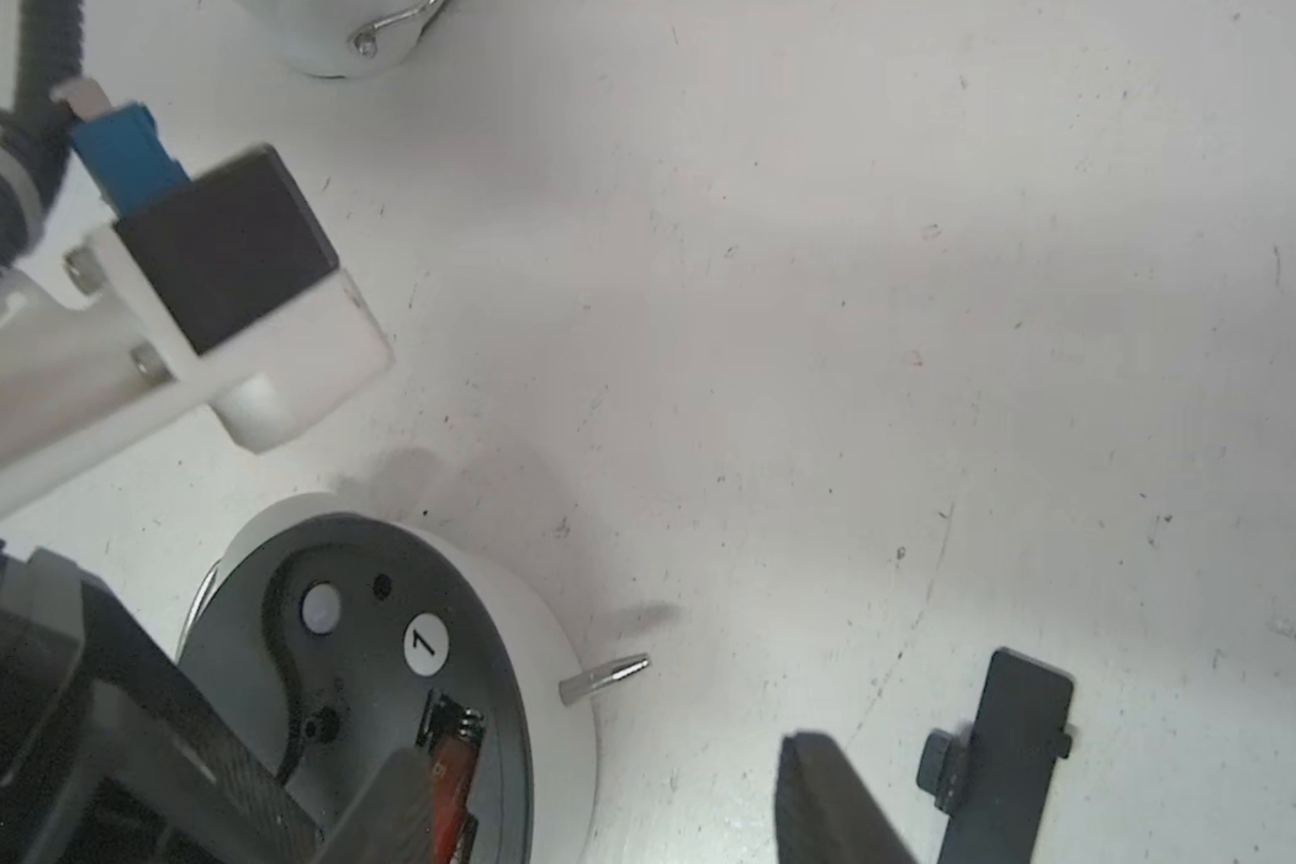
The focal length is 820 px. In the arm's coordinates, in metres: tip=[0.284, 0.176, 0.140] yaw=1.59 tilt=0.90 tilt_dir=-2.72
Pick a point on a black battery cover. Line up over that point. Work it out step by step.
Black battery cover: at (993, 799)
Spot straight below the gripper: (776, 707)
Offset right in the picture: about 0.045 m
Offset up in the picture: about -0.015 m
Picture right, in the arm's axes = (cos(yaw), sin(yaw)) = (cos(1.59), sin(1.59)) = (-0.019, 1.000)
Picture up, in the arm's axes = (-sin(yaw), cos(yaw)) = (-1.000, -0.019)
Move = offset right * picture right + offset up * picture up = 0.045 * (-0.019, 1.000) + (-0.015) * (-1.000, -0.019) = (0.014, 0.045) m
New position = tip + move = (0.284, 0.176) + (0.014, 0.045) = (0.298, 0.221) m
Length of the move = sqrt(0.014^2 + 0.045^2) = 0.047 m
Lined up before the move (within 0.02 m)? 0.047 >= 0.02, so no
